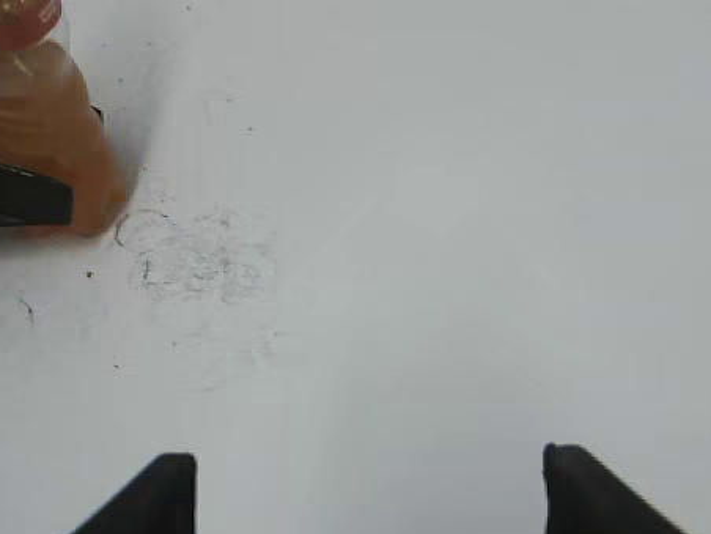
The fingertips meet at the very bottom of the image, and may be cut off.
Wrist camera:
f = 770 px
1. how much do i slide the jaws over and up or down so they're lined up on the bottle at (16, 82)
14 cm left / 4 cm up
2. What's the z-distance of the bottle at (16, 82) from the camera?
approximately 32 cm
